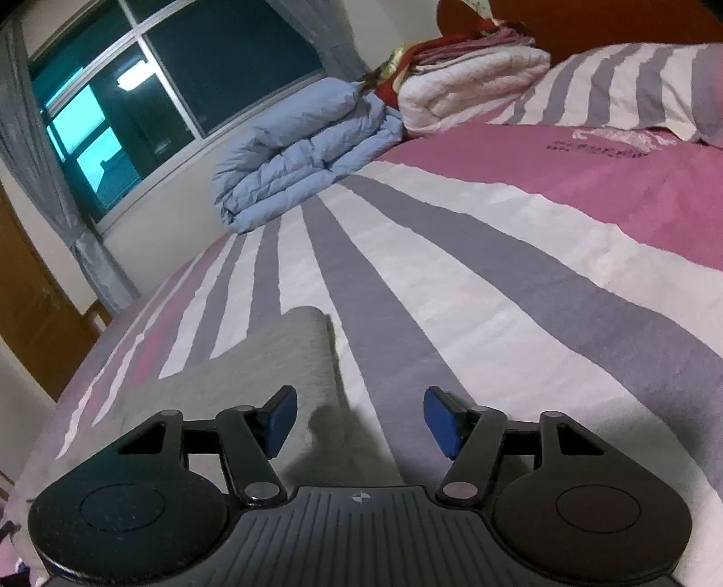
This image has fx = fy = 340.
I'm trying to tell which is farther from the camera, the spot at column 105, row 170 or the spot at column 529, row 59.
spot at column 105, row 170
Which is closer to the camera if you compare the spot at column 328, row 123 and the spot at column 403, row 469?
spot at column 403, row 469
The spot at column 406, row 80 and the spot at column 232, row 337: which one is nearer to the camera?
spot at column 232, row 337
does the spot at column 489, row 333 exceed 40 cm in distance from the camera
No
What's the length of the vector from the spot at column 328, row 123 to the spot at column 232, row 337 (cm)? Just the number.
65.1
